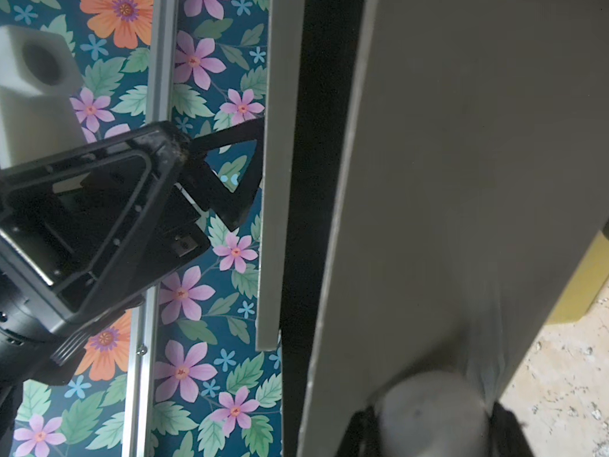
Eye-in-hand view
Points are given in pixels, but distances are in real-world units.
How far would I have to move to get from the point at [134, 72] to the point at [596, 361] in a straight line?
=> 0.798 m.
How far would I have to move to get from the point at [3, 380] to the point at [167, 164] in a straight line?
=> 0.195 m.
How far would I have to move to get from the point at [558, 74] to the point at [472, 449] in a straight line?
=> 0.071 m.
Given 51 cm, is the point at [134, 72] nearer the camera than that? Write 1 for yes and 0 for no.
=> 0
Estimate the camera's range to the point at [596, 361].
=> 0.224 m.
